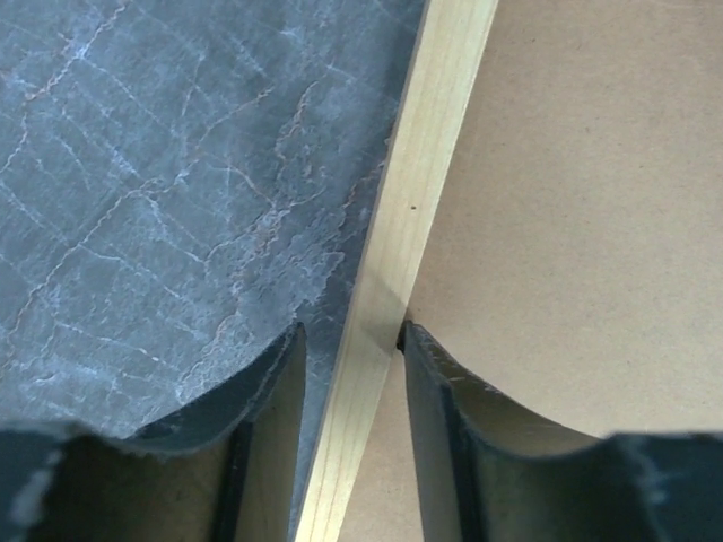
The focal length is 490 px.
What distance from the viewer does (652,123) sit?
0.433 feet

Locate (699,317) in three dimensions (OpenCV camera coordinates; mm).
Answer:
(108, 15, 154)

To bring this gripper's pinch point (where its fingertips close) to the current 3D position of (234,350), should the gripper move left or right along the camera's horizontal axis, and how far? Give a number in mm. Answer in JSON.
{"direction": "left", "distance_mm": 40}

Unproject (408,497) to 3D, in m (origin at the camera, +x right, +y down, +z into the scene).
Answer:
(0.018, 0.085, 0.183)

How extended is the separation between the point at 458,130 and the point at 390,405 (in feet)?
0.306

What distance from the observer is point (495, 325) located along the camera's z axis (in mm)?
155

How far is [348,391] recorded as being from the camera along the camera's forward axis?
154 millimetres

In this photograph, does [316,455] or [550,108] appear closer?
[550,108]

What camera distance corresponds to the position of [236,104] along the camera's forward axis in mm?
133

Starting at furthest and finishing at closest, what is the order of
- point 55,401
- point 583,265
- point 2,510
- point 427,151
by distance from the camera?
point 55,401, point 583,265, point 427,151, point 2,510

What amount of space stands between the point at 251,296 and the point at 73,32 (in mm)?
86

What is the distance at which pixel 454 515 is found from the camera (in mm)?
76

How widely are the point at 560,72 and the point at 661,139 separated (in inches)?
1.36

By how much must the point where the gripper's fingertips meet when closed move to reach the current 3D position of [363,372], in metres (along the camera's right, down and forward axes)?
(0.002, 0.012, 0.002)

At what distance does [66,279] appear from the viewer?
0.506 ft

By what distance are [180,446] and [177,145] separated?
0.100 meters

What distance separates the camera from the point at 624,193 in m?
0.140

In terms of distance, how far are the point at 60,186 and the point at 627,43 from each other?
0.161 m

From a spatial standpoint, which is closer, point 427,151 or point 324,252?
point 427,151

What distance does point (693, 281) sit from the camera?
0.149 m

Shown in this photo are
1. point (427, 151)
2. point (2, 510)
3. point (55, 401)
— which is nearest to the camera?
point (2, 510)

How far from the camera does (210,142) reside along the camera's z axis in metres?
0.137

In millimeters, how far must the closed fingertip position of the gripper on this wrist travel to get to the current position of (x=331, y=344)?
15

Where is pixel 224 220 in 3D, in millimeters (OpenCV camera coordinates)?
(-41, -15, 146)

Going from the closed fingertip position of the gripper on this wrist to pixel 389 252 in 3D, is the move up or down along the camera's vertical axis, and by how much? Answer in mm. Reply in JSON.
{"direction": "up", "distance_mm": 24}

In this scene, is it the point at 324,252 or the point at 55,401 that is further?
the point at 55,401

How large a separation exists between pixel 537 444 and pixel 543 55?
104 mm
